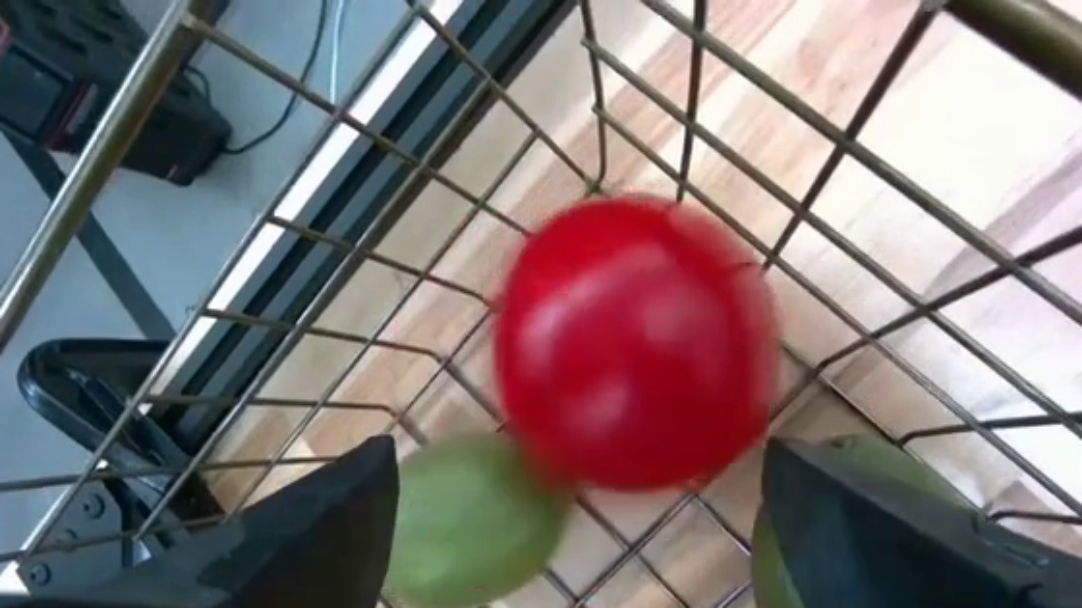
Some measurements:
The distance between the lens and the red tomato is 119 mm.
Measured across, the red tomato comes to 59 mm.
